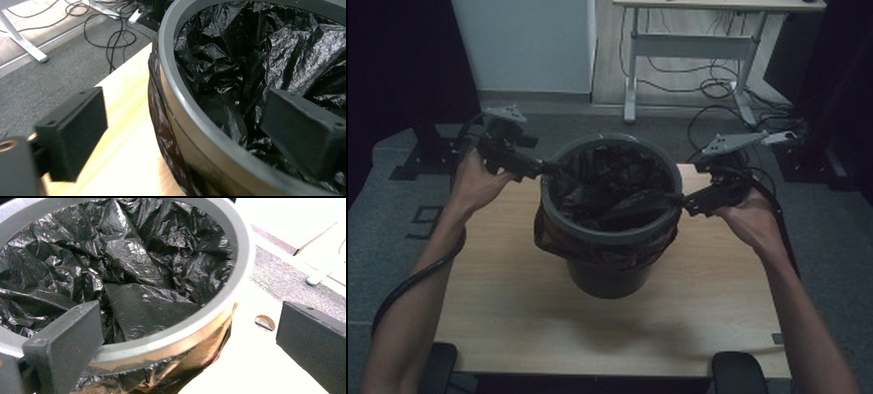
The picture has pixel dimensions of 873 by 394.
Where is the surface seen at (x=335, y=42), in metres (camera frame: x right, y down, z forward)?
(0.199, -0.069, 0.216)

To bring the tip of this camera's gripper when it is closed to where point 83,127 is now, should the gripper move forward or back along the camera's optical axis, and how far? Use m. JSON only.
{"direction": "back", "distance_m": 0.038}

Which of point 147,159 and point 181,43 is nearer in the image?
point 181,43

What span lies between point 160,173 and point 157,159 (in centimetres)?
2.8

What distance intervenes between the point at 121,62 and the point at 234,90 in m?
1.282

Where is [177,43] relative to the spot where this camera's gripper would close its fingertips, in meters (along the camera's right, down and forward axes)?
(-0.005, -0.057, 0.067)

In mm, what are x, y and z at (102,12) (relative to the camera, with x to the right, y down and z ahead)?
(-716, -875, 1788)

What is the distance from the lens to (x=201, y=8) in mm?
213

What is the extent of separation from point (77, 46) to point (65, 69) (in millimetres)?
282

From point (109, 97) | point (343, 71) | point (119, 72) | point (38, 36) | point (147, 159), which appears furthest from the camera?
point (38, 36)

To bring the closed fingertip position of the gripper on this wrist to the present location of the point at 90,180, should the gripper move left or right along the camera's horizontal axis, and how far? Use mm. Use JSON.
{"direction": "left", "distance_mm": 168}

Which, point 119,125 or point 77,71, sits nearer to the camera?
point 119,125

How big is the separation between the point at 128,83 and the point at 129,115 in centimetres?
9.9

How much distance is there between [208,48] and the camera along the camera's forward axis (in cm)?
24.5

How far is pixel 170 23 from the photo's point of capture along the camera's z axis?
15.9cm

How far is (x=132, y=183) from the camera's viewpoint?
336mm

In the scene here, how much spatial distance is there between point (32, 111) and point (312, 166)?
141.7 centimetres

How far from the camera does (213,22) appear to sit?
0.761 ft

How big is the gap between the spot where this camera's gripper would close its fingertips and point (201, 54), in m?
0.150

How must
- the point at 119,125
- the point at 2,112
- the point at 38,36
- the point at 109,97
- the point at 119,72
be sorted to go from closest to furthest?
the point at 119,125, the point at 109,97, the point at 119,72, the point at 2,112, the point at 38,36

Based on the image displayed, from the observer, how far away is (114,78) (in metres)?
0.485

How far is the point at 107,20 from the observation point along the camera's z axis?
1734 mm

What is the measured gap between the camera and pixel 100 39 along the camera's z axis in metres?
1.564

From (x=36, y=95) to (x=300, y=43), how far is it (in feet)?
4.787

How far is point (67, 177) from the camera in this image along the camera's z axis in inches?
2.56

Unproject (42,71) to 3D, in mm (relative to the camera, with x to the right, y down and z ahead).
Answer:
(-983, -199, 1319)
